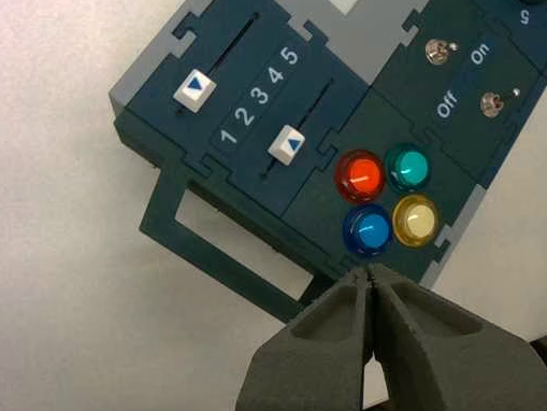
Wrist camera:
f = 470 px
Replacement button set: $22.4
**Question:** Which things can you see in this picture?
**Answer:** There is a dark green and blue control box with sliders, toggle switches, round colored buttons and a handle, on a pale surface, plus dark gripper fingers.

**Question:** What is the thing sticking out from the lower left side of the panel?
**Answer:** It is a dark green handle attached to the box.

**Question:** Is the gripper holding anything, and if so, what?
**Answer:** Nothing that I can see

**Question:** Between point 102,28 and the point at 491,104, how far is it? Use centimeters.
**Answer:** 26.3 cm

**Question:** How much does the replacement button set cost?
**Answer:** $22.4

